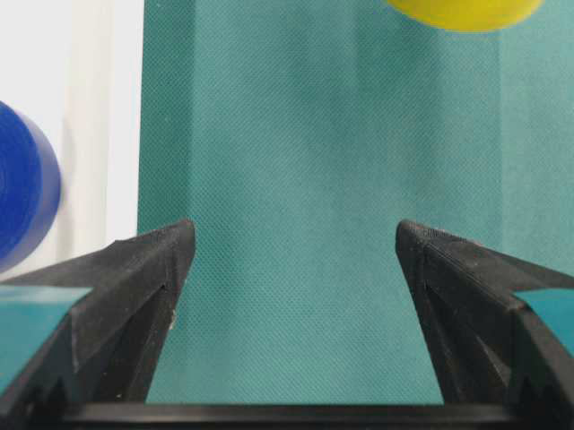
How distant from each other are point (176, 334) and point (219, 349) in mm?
18

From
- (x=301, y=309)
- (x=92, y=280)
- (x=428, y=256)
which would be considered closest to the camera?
(x=92, y=280)

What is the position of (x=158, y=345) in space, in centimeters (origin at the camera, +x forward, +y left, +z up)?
(14.2, 3.0, -3.3)

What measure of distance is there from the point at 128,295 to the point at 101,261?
0.010 meters

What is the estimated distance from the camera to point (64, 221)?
22.9 centimetres

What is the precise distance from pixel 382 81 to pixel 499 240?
0.081 metres

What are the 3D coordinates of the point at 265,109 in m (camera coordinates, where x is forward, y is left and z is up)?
(0.237, 0.005, 0.042)

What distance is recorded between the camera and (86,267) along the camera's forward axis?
0.119 m

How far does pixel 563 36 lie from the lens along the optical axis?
24.3 centimetres

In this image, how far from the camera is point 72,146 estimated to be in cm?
23.2

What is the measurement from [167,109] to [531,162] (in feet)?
0.500

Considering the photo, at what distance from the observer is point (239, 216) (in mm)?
232

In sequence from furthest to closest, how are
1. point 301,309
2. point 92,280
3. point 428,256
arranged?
point 301,309
point 428,256
point 92,280

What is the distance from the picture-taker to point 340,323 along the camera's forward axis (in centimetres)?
22.8

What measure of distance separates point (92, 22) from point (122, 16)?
1.96 inches

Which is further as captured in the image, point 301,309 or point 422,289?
point 301,309

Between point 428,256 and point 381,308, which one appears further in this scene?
point 381,308

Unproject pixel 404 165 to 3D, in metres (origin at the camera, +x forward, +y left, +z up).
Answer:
(0.236, -0.052, 0.019)

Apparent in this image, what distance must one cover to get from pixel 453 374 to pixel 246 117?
14.3cm

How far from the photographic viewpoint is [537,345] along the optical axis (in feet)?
0.284

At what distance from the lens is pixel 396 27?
242mm

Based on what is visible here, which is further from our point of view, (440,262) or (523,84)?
(523,84)

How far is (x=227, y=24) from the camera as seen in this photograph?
240 millimetres
